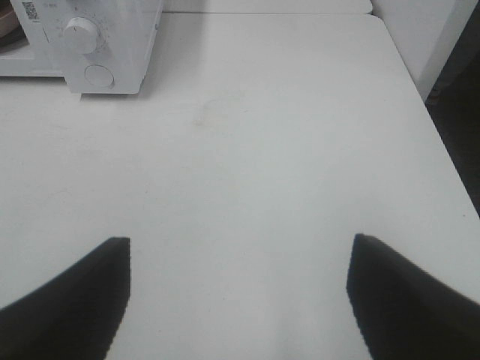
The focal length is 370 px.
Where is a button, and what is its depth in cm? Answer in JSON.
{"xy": [99, 75], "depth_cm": 48.6}
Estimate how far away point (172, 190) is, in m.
0.42
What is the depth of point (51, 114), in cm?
50.4
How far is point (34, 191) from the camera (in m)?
0.42
